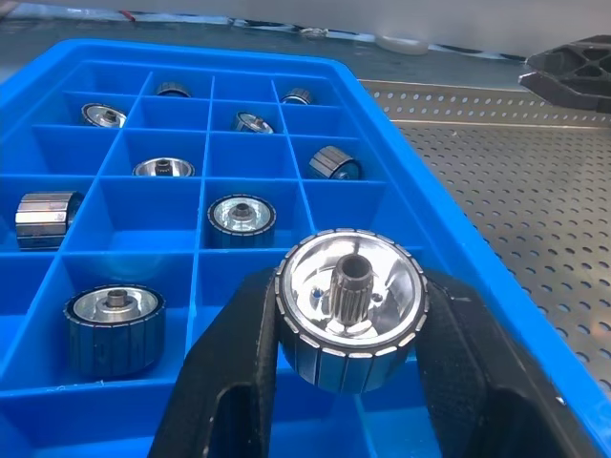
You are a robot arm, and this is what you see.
- If I'm looking through this camera, how far away is the point at (552, 174) in inches? Reply in plain English.
- The camera sees the point at (552, 174) at a depth of 15.6 in.
- The point at (101, 355) is less than 9 in from camera, true? Answer yes or no.
- yes
- Find the distance between the point at (322, 357) and the camera. (Unit: inches) Reply in plain English.
- In camera coordinates, the point at (322, 357) has a depth of 3.1 in.
- Let me know the depth of the point at (369, 35). (Unit: inches) Reply in plain English.
- In this image, the depth of the point at (369, 35) is roughly 25.5 in.
- Compute the depth of the point at (405, 114) in camera coordinates. (Unit: inches) Reply in plain English.
- Relative to the camera, the point at (405, 114) sits at a depth of 16.9 in.
- Can you tell me which is farther away, the point at (96, 304) or the point at (334, 363)? Reply in plain English.
- Comparing the point at (334, 363) and the point at (96, 304), the more distant object is the point at (96, 304).
